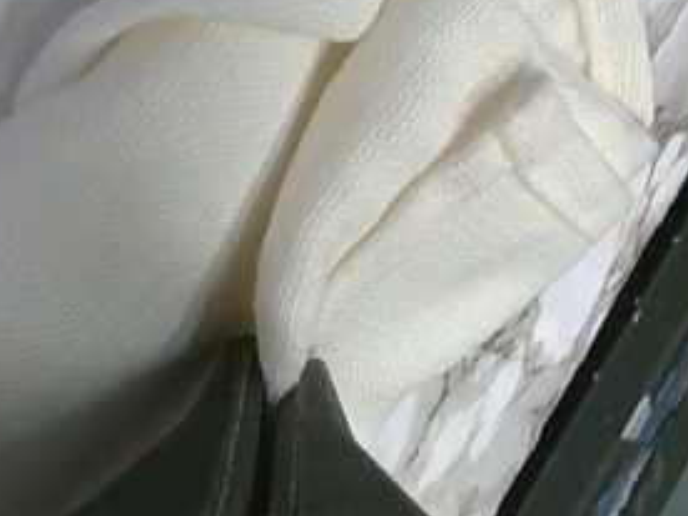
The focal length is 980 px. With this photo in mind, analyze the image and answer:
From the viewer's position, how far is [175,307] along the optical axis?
122 mm

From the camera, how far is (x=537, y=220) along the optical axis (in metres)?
0.16

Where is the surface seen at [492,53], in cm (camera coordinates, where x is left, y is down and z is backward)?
(-2.1, -2.9, -14.0)

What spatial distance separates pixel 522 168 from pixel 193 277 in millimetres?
56

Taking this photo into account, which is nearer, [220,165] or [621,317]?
[220,165]

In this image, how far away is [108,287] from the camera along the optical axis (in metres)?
0.11

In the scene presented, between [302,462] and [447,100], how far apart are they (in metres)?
0.06

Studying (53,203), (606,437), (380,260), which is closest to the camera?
(53,203)

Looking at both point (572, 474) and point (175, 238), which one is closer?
point (175, 238)

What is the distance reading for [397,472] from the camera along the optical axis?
8.48 inches

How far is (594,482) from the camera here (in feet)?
1.05

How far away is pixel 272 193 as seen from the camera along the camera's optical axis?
130 mm

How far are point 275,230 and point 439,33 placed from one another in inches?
1.40

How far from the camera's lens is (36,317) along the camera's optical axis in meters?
0.11

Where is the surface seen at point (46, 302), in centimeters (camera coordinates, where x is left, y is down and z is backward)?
(3.4, 0.5, -10.9)

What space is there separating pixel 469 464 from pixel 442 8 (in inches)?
5.47

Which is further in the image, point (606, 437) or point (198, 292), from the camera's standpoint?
point (606, 437)

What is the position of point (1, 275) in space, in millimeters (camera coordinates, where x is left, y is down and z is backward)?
(38, 2, -106)

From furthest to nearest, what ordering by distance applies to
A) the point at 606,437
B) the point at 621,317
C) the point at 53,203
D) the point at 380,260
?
the point at 606,437
the point at 621,317
the point at 380,260
the point at 53,203

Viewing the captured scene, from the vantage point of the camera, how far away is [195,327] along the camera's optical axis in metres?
0.13

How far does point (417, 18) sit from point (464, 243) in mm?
37

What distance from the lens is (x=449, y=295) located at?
15.8 centimetres
